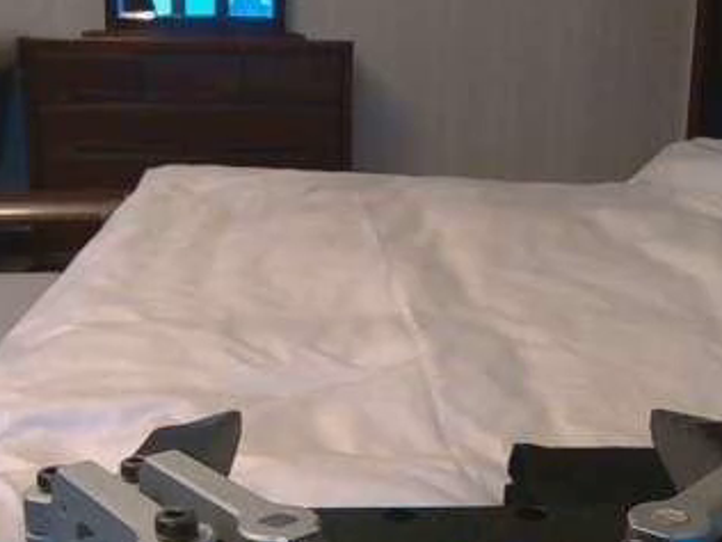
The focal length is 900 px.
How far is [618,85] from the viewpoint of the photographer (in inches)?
152.96

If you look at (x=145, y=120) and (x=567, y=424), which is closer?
(x=567, y=424)

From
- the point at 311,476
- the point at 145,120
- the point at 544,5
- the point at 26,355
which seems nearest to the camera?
the point at 311,476

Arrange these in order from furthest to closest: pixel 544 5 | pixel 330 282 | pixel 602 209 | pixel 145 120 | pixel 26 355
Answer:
1. pixel 544 5
2. pixel 145 120
3. pixel 602 209
4. pixel 330 282
5. pixel 26 355

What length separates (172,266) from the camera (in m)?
1.130

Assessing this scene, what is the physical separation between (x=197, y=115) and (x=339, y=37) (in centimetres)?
79.7

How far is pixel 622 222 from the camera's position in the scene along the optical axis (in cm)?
138.8

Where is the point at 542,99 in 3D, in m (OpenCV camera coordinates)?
(0.790, -0.746, 3.860)

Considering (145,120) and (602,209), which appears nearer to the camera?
(602,209)

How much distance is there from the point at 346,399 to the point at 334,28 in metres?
3.145

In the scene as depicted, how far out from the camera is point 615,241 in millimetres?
1282

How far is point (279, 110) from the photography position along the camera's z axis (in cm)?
324.0

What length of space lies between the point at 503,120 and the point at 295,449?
3365 millimetres

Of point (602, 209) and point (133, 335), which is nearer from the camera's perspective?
point (133, 335)

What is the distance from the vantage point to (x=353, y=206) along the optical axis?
1.457m

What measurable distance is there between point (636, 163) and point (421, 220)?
2855mm

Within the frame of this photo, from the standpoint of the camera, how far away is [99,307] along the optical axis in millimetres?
971

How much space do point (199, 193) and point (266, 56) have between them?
1.699 metres

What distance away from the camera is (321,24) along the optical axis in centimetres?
366.6

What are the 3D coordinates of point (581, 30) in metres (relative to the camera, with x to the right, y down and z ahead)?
(0.952, -1.036, 3.806)

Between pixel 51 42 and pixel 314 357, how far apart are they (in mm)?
2643

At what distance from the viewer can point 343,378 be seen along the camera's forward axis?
0.772 meters

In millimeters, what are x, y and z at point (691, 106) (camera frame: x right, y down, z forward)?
(1451, -724, 3872)
